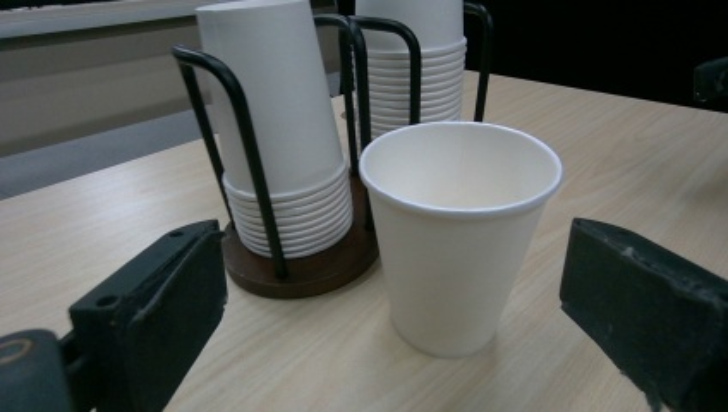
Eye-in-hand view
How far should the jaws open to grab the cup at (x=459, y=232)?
6.1cm
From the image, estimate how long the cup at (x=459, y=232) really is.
9.6cm
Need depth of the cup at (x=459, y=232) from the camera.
12.2cm
